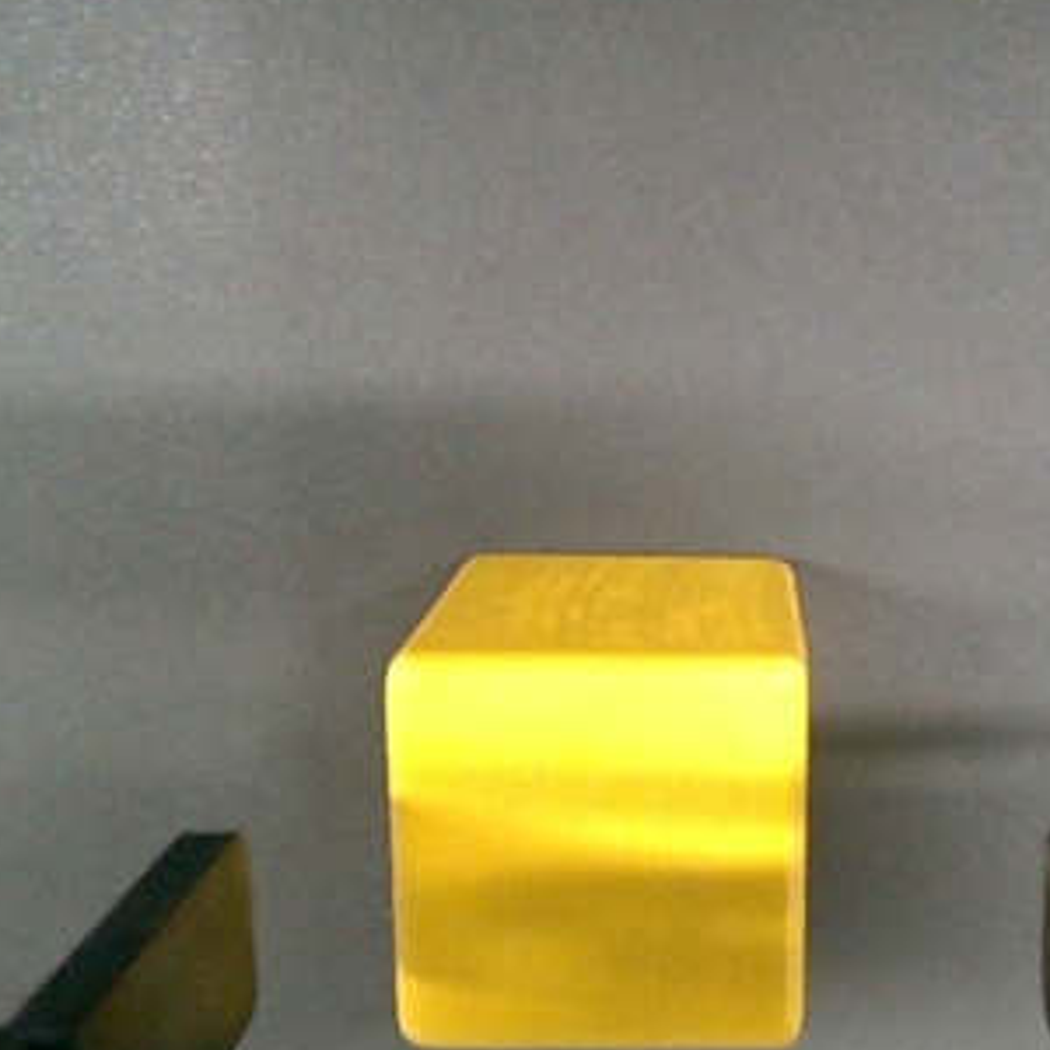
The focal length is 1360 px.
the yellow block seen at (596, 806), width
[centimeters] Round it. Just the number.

5

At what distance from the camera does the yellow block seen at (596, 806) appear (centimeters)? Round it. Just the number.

15

